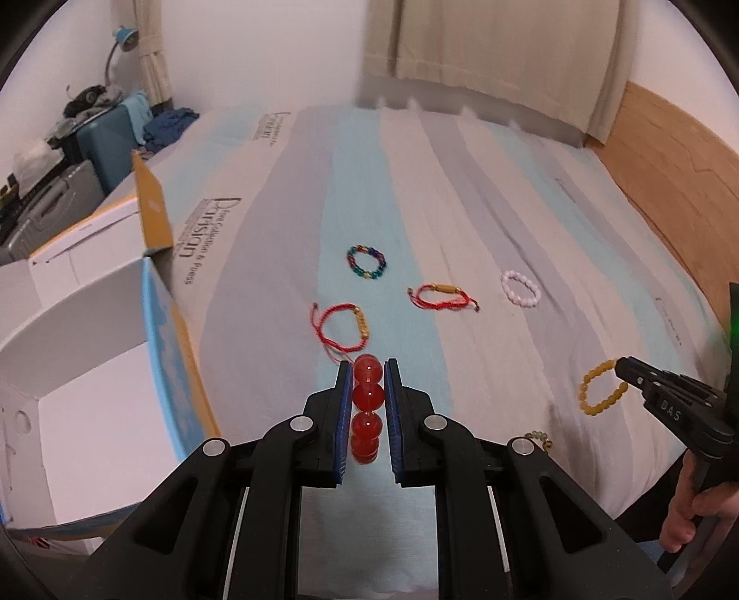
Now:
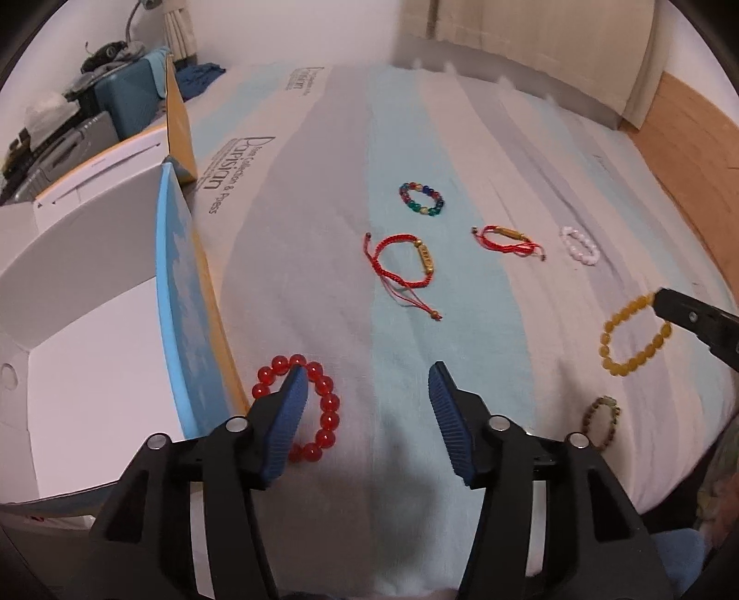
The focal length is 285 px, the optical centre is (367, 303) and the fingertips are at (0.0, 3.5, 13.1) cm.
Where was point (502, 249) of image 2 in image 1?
[435, 306]
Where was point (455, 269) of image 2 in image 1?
[389, 331]
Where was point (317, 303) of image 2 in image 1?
[273, 367]
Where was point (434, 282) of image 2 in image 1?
[369, 345]
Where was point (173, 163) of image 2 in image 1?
[150, 252]
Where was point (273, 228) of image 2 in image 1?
[237, 299]
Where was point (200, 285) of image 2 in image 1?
[182, 357]
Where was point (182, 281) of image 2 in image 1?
[169, 362]
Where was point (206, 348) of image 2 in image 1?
[190, 412]
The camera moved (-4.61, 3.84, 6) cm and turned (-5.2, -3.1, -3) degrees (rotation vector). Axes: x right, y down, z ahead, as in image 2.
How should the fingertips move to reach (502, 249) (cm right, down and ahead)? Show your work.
In image 1: (435, 306)
Lens distortion: too large to triangulate
Depth by eye: about 29.4 cm
Right of the camera: about 15.4 cm
Down from the camera: about -6.2 cm
Offset = (right, down, depth) - fingertips = (15.4, -6.2, 29.4) - (0.0, 3.5, 13.1) = (15.4, -9.7, 16.3) cm
Would the fingertips close on that exact spot? no
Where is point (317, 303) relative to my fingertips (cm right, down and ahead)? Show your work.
In image 1: (273, 367)
Lens distortion: too large to triangulate
Depth by eye: about 24.5 cm
Right of the camera = (x - centre x) * depth / focal length = (317 - 367) * 24.5 / 285 = -4.3 cm
Down from the camera = (y - centre y) * depth / focal length = (303 - 303) * 24.5 / 285 = 0.0 cm
Offset = (right, down, depth) - fingertips = (-4.3, 0.0, 24.5) - (0.0, 3.5, 13.1) = (-4.3, -3.5, 11.4) cm
Would the fingertips close on that exact spot? no
